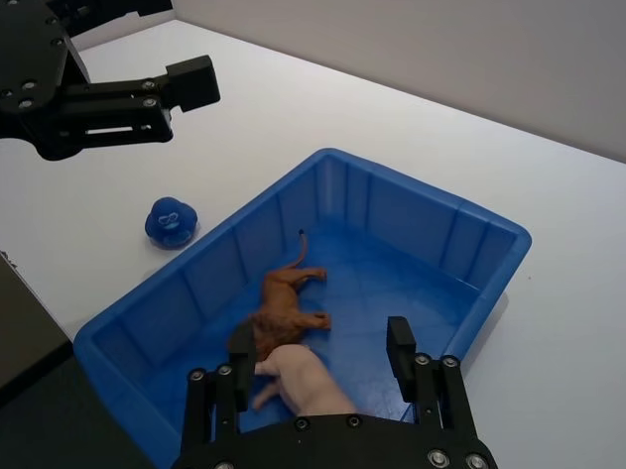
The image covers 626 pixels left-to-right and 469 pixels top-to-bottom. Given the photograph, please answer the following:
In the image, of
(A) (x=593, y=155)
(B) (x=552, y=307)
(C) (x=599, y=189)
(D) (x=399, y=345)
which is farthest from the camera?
(A) (x=593, y=155)

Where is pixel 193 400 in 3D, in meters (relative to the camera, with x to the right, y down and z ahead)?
(-0.042, 0.059, 0.138)

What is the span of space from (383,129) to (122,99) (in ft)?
1.26

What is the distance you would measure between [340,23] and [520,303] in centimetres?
46.3

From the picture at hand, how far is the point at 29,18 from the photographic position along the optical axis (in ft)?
0.53

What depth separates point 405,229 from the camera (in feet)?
1.06

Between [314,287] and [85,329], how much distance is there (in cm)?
16.4

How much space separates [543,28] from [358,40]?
9.50 inches

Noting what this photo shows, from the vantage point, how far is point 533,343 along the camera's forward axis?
282 millimetres

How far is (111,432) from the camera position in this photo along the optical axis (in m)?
0.89

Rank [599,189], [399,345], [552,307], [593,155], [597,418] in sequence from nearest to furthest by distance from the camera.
1. [399,345]
2. [597,418]
3. [552,307]
4. [599,189]
5. [593,155]

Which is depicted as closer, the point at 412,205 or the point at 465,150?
the point at 412,205

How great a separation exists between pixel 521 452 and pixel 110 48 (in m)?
0.83

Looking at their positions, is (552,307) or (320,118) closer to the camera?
(552,307)

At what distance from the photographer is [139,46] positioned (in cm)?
70.3

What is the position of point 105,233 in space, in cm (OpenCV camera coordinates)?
(-20.1, -0.1, 37.5)

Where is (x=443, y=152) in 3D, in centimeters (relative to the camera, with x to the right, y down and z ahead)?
(15.1, -9.5, 45.1)

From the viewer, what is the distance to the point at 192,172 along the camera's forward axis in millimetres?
439

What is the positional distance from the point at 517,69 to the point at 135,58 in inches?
23.42

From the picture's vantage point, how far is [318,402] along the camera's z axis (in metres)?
0.20

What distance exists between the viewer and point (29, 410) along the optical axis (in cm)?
92.9

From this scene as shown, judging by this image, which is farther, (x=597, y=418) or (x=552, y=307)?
(x=552, y=307)

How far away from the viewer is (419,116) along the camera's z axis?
50.7 cm
